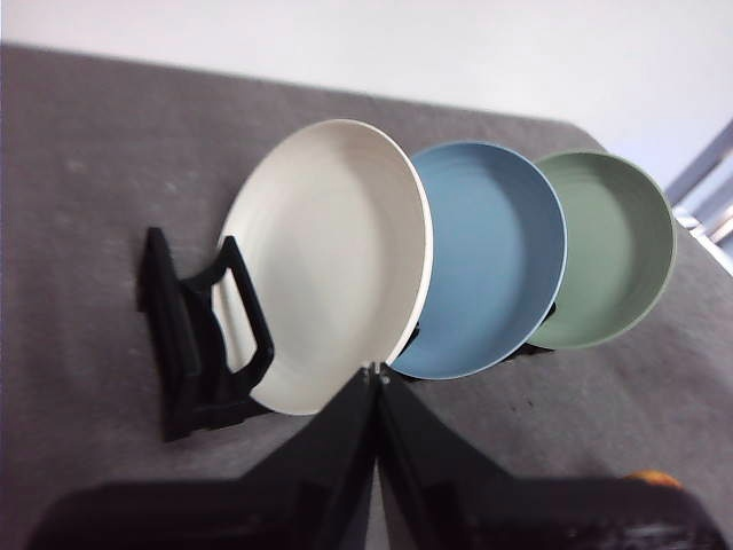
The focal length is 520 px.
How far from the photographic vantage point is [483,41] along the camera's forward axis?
2.680 ft

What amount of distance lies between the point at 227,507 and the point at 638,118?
1.295 meters

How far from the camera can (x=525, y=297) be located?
391 millimetres

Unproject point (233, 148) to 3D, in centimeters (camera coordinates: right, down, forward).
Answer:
(-16.0, -14.3, 58.6)

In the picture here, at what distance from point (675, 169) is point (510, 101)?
0.725 m

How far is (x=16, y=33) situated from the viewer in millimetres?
533

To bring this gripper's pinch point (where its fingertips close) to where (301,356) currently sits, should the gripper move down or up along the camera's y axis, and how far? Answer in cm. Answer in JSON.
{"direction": "down", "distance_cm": 3.1}

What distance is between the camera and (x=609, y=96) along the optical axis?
104.5 cm

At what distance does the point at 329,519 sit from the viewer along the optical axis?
74 millimetres

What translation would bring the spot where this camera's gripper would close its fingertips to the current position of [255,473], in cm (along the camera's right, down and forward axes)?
(-1.8, 0.3, -5.3)

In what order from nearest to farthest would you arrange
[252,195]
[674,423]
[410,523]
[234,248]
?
[410,523]
[234,248]
[252,195]
[674,423]

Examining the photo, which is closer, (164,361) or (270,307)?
(164,361)

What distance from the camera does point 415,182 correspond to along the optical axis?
12.48 inches

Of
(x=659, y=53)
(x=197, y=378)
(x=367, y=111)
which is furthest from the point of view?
(x=659, y=53)

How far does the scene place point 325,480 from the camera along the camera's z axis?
3.08 inches

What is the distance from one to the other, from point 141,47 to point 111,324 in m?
0.375

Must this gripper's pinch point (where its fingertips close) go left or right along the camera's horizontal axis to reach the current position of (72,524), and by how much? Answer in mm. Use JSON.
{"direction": "left", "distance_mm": 30}

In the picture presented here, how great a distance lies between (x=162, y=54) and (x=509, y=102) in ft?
1.939

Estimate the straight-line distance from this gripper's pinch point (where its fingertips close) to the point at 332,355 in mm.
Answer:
223

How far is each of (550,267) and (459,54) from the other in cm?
55.1

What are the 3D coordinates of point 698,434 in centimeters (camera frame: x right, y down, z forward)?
(35.0, 17.3, 56.7)

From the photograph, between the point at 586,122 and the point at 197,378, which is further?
the point at 586,122

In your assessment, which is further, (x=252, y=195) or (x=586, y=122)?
(x=586, y=122)

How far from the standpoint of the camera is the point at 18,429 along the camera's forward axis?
0.314m

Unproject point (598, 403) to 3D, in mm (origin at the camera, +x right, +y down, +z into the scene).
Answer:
(229, 131, 535)

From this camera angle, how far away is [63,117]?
51.2 cm

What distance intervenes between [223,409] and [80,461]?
87 mm
